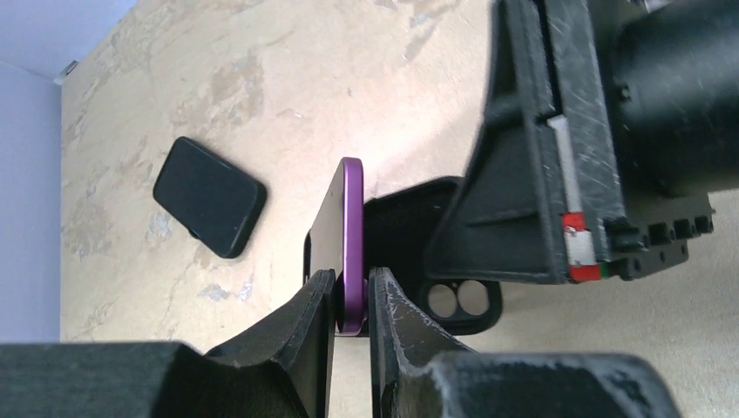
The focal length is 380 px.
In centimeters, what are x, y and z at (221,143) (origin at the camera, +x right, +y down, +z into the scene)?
(-15.3, -7.0, 37.4)

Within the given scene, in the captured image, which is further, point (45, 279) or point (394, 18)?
point (45, 279)

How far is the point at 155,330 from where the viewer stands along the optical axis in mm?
375

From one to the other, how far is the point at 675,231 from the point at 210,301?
1.126ft

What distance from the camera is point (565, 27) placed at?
0.10m

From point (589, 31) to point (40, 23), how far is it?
0.74m

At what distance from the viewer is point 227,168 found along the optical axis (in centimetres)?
34.5

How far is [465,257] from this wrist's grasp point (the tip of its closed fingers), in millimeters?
48

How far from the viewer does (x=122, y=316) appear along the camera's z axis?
40.7 centimetres

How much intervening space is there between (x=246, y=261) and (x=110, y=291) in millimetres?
219

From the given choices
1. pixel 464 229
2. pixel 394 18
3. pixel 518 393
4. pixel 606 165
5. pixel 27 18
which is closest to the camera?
pixel 518 393

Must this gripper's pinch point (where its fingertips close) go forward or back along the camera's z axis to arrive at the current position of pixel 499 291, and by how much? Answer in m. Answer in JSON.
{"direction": "forward", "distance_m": 0.049}

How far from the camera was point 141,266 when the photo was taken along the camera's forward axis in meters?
0.41

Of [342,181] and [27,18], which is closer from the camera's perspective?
[342,181]

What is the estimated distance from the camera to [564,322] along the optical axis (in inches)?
8.12

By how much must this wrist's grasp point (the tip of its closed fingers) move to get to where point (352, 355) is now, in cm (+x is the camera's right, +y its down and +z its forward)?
(-0.8, 7.6, 11.7)

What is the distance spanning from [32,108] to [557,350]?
780 millimetres

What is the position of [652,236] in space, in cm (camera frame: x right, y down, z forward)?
(8.2, 0.7, 11.0)

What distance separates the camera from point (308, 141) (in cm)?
31.8

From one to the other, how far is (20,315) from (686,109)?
663 millimetres

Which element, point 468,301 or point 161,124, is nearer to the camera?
point 468,301

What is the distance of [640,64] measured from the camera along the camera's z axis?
0.313 ft

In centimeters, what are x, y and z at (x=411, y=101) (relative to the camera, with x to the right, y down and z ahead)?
(2.7, -8.2, 27.6)

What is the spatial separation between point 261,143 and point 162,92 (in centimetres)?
19.6

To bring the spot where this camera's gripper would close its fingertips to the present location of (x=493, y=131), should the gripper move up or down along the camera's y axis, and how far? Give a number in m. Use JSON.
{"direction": "up", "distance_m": 0.055}

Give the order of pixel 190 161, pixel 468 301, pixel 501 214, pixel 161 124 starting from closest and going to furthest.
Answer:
pixel 501 214
pixel 468 301
pixel 190 161
pixel 161 124

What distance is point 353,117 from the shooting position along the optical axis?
0.984 ft
